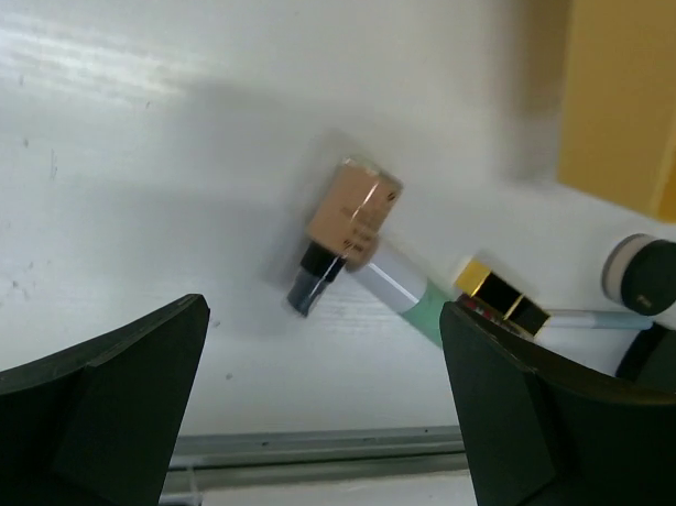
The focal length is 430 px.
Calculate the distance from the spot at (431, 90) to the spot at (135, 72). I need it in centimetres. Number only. 16.2
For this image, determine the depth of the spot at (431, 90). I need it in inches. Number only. 10.2
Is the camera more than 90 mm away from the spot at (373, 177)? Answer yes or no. yes
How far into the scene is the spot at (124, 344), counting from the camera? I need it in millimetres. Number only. 98
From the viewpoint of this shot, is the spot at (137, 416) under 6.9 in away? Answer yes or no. yes
